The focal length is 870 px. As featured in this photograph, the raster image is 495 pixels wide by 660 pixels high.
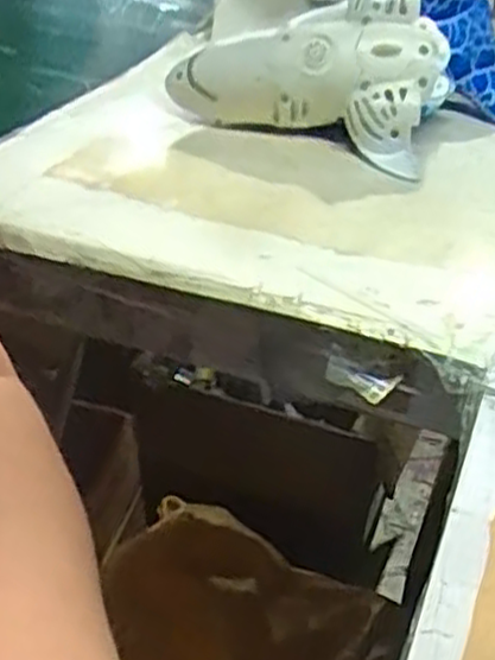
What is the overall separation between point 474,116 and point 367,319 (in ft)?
0.90

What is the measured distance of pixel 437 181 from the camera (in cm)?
49.2

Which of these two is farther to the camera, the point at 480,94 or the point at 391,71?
the point at 480,94

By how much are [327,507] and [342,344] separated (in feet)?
2.96

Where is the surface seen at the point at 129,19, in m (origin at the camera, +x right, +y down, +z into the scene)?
(-0.104, -0.272, 0.800)

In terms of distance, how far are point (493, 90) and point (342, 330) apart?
25.8 cm

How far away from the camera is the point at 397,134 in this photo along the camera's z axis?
0.50 m

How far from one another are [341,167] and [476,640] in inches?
12.17

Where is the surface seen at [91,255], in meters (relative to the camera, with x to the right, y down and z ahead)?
(-0.070, -0.033, 0.398)

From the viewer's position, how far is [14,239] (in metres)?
0.41

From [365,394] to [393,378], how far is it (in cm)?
1.4

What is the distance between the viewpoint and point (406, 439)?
1074 millimetres

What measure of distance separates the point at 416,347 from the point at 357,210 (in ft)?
0.41

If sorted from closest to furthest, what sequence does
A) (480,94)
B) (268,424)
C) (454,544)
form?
1. (454,544)
2. (480,94)
3. (268,424)

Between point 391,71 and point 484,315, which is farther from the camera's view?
point 391,71

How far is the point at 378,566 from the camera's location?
1248 millimetres

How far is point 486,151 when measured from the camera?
1.750 ft

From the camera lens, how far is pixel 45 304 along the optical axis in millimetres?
442

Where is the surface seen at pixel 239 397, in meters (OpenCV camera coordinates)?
(-0.011, 0.086, 1.104)

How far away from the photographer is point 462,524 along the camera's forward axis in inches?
11.28

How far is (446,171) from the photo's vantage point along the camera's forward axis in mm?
495

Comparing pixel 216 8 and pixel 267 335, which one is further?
pixel 216 8

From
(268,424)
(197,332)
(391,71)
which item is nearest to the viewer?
(197,332)
